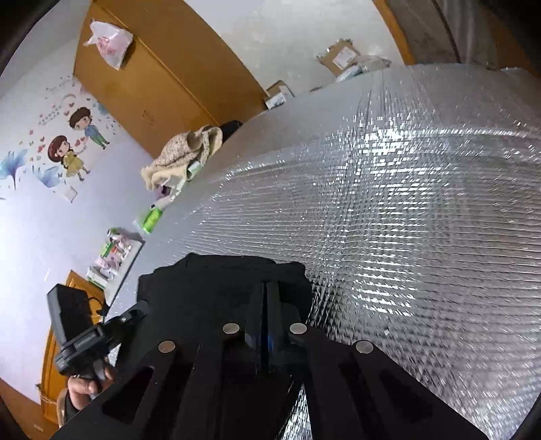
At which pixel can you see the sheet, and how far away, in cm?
[405, 202], 12.9 cm

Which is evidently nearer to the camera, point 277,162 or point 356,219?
point 356,219

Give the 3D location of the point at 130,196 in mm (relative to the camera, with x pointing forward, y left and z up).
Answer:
(1314, 1060, 275)

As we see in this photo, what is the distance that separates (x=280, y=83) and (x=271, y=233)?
1353 millimetres

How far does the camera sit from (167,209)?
0.497m

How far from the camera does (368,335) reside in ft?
0.320

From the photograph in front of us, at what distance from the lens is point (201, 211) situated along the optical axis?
13.04 inches

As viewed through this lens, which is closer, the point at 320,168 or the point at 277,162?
the point at 320,168

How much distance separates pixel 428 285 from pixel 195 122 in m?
1.192

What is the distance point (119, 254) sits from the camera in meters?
1.046

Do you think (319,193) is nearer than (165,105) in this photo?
Yes

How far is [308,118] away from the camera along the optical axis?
0.321 meters

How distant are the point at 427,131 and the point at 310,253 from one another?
0.582ft

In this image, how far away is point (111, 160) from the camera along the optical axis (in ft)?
3.868

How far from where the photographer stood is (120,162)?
48.61 inches

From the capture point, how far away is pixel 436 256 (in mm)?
96

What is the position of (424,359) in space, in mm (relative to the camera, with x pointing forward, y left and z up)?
(69, -80, -65)

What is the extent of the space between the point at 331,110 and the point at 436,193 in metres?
0.247
